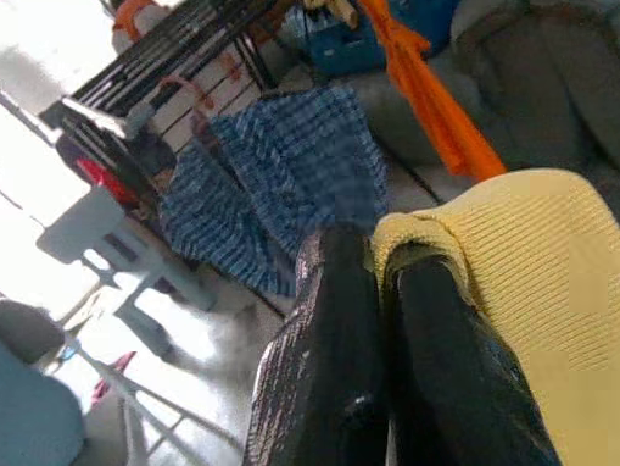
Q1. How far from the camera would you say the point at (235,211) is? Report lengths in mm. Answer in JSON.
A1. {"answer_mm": 782}

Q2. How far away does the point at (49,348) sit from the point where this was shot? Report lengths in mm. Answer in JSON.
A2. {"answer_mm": 962}

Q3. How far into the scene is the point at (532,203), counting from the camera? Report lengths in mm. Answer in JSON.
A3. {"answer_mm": 99}

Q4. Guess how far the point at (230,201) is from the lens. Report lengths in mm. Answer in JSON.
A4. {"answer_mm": 775}

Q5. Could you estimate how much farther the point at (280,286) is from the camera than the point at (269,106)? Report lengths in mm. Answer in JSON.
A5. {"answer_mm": 122}

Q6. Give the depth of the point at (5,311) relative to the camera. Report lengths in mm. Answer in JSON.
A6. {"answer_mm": 959}

